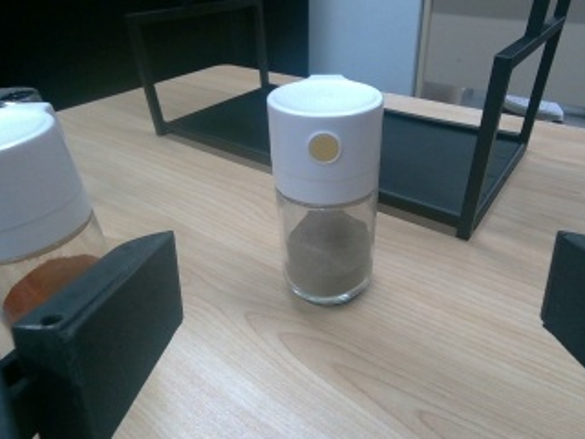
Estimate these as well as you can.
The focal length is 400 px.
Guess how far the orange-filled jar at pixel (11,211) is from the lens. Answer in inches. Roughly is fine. 7 in
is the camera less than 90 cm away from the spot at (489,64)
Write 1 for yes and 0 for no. 0
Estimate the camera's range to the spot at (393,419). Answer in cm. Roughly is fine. 20 cm
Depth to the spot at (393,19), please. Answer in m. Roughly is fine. 1.83 m
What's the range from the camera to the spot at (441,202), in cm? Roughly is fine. 37 cm
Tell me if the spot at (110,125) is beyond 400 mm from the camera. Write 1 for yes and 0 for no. 1
